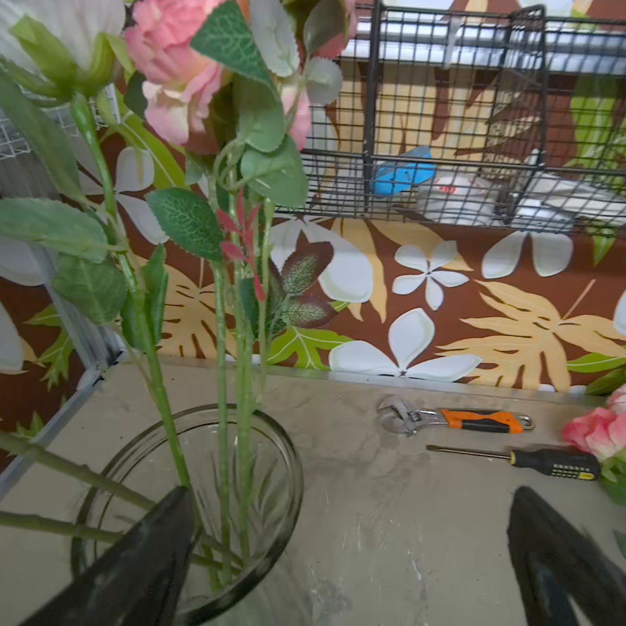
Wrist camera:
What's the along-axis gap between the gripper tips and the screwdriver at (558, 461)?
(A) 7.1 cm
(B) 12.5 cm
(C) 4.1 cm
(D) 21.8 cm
D
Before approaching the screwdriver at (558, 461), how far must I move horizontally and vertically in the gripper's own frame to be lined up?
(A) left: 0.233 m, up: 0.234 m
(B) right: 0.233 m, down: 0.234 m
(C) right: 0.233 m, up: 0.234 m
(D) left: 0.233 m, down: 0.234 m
B
